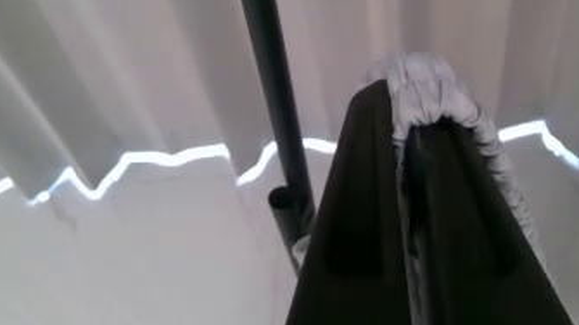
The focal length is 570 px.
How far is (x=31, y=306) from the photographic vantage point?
1354 millimetres

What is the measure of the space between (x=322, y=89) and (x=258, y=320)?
1.765ft

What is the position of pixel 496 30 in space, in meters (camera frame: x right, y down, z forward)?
(0.449, -0.285, 1.155)

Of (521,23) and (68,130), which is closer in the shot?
(521,23)

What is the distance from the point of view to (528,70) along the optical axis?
49.03 inches

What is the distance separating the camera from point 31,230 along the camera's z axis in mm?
1489

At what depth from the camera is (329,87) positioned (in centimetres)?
132.5

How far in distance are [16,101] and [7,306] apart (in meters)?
0.467

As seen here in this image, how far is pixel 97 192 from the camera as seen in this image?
5.004ft

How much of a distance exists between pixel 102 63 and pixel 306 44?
470mm

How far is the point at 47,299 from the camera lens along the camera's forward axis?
4.458 ft

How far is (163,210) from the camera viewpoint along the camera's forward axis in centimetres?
145.1

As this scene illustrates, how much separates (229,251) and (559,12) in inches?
35.90

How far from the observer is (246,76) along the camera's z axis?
1.291m

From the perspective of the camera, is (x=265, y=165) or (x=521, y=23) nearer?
(x=521, y=23)

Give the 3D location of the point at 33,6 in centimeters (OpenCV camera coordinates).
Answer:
(-52.0, -32.3, 118.1)

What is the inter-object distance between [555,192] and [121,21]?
1.058 metres

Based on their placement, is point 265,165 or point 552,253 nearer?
point 552,253

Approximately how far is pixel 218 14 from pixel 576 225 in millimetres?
919

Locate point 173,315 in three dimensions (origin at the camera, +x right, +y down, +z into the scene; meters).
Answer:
(-0.244, 0.328, 1.274)

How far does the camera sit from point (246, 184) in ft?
4.790
